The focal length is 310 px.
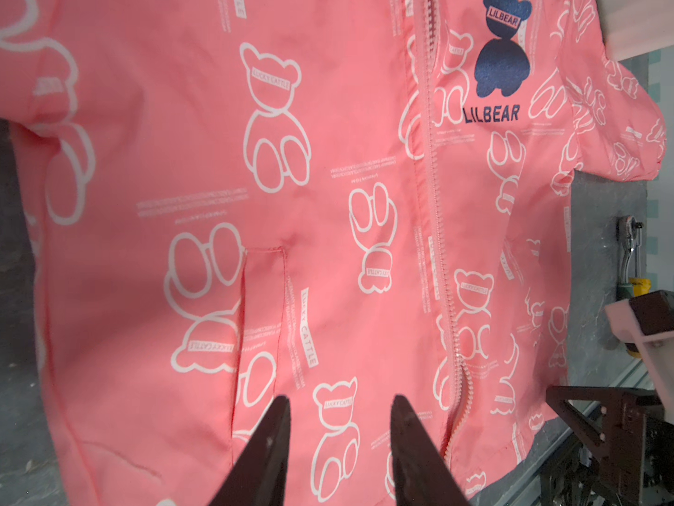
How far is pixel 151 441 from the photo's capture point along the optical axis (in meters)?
0.127

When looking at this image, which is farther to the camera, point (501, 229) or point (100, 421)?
point (501, 229)

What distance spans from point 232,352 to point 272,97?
0.375ft

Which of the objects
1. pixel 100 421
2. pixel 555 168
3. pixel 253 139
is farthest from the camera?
pixel 555 168

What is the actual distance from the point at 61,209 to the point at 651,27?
551mm

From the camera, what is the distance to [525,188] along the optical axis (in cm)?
27.1

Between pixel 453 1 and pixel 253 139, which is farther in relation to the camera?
pixel 453 1

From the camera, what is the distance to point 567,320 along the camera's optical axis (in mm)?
328

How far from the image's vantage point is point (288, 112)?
152 mm

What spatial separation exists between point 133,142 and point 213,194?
0.112 ft

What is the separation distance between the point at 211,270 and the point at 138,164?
4.8 centimetres

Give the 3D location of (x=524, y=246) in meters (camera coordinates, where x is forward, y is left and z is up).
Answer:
(0.275, -0.164, 0.006)

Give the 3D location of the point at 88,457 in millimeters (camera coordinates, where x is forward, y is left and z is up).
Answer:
(115, 90, -69)

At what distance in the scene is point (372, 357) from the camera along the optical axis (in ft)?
0.630

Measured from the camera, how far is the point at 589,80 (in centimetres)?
34.7

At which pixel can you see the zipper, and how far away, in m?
[435,208], 0.207 m

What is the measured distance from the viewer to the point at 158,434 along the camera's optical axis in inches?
5.06

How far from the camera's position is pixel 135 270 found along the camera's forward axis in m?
0.121
